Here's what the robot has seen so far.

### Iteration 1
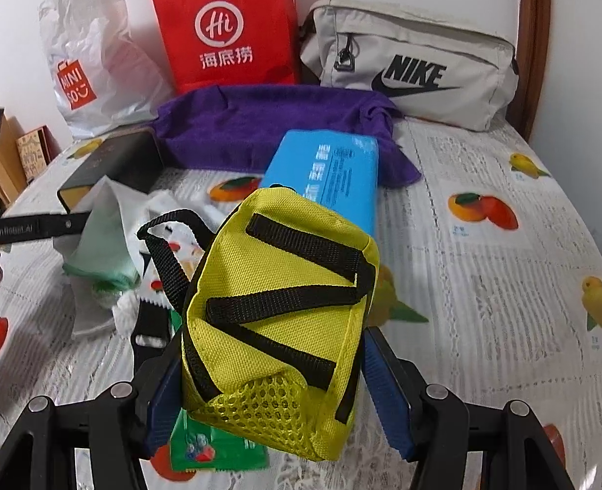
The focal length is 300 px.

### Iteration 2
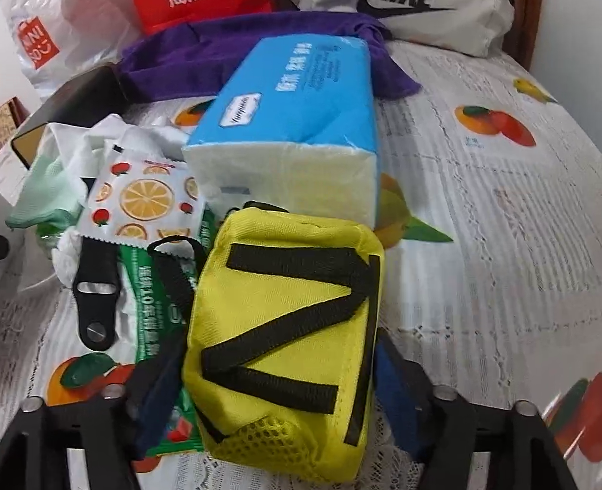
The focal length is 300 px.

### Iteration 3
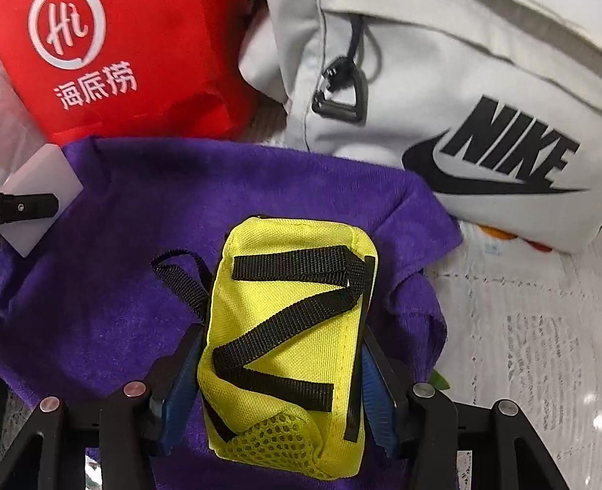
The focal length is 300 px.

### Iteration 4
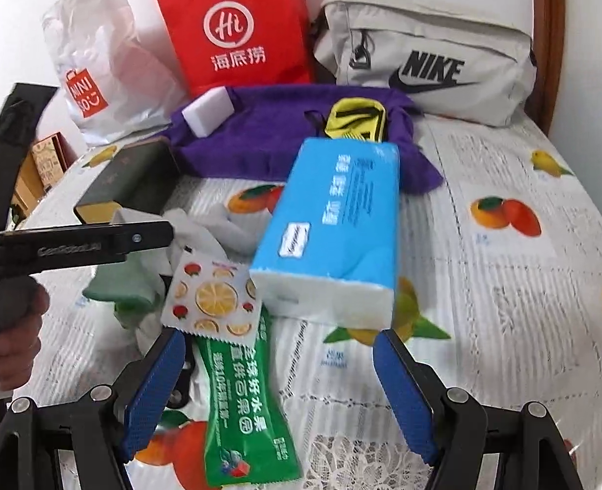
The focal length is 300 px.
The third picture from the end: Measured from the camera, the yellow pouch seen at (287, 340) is 94 mm away.
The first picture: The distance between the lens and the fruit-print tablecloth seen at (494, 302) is 201 mm.
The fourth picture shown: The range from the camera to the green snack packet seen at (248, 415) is 164 mm.
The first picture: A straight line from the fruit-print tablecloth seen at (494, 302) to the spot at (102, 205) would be 328 mm long.
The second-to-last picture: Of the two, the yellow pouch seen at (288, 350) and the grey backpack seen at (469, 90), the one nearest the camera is the yellow pouch.
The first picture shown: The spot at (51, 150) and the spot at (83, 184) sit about 767 mm from each other.
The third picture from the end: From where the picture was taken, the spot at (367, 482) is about 89 mm away.
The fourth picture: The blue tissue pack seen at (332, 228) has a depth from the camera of 189 mm.
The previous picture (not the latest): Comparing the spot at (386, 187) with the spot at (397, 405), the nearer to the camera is the spot at (397, 405).
